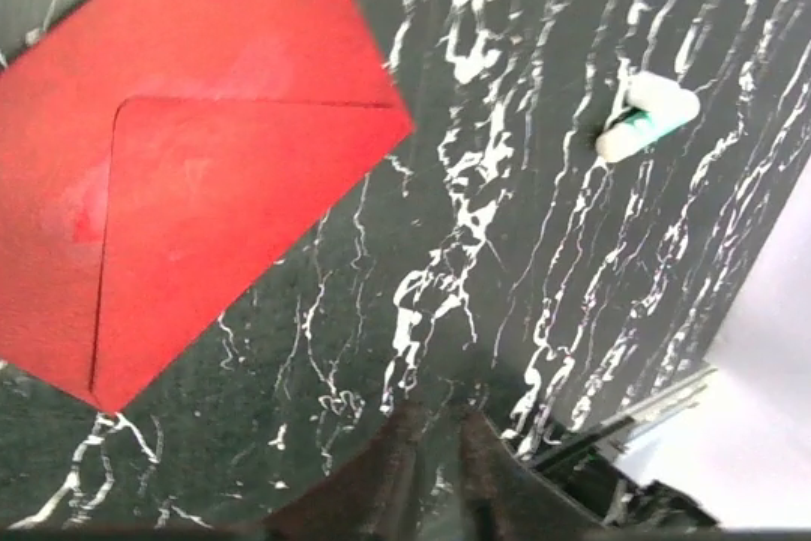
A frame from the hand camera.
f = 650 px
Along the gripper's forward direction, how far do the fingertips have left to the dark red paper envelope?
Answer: 7.4 cm.
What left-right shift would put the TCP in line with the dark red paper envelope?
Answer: Maybe 10.9 cm to the left.
